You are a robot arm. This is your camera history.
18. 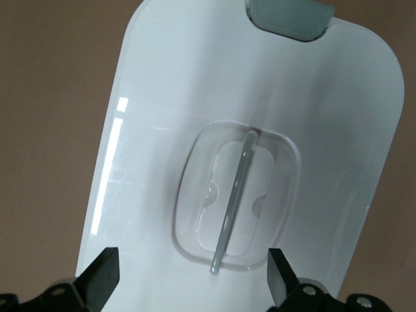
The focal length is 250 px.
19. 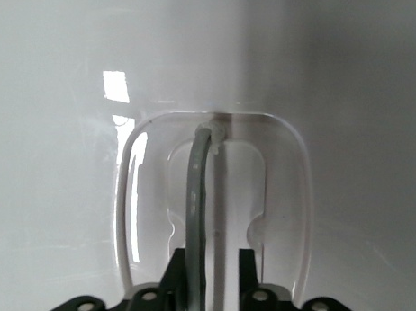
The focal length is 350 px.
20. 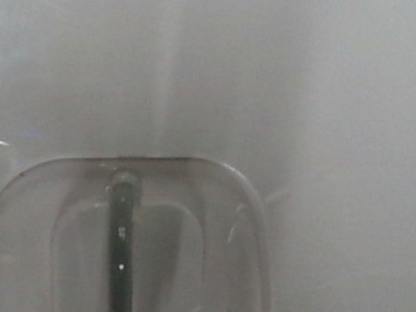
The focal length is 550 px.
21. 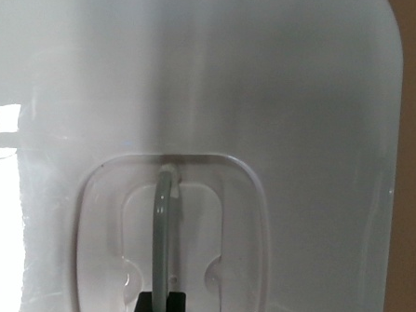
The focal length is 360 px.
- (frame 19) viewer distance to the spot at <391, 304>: 0.18 metres
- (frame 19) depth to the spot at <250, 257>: 0.15 metres
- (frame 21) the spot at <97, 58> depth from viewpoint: 0.15 metres
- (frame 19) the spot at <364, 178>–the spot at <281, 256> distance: 0.06 metres
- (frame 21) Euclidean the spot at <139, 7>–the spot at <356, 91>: 0.11 metres
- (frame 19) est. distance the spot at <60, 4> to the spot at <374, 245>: 0.19 metres
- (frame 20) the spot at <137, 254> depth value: 0.18 metres
